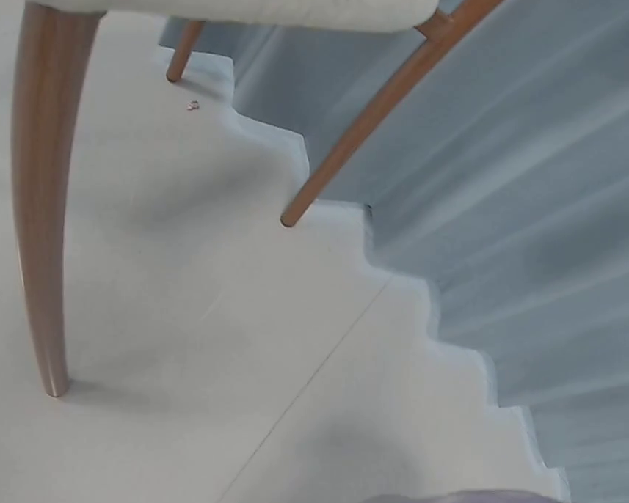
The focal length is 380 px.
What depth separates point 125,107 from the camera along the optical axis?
61.5cm

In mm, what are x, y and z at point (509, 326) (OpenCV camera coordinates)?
(354, 124, 625)

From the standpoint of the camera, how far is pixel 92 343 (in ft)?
1.39

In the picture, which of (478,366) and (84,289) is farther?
(478,366)

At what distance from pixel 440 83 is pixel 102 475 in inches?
25.09

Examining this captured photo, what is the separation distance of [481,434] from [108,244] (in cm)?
74.0

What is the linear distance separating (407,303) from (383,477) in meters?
0.34

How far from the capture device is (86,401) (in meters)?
0.39

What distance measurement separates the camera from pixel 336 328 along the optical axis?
0.61 metres

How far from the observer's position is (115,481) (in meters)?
0.35

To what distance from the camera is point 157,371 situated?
1.457ft

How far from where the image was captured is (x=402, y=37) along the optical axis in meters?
0.56

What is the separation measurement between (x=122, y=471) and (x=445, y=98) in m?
0.64

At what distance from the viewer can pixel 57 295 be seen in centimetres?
24.4

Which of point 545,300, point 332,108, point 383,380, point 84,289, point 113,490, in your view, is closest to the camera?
point 113,490

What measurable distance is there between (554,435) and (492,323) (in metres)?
0.37

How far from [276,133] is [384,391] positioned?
51.2 centimetres

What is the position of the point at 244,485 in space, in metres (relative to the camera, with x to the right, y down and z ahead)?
(-0.099, 0.280, 0.416)

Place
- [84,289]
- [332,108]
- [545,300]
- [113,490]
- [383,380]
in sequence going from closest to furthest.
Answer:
[113,490]
[84,289]
[545,300]
[383,380]
[332,108]

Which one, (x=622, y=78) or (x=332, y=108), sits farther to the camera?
(x=332, y=108)

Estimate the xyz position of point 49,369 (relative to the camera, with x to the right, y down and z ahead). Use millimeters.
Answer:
(-247, 88, 311)

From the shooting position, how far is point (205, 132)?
0.68 metres
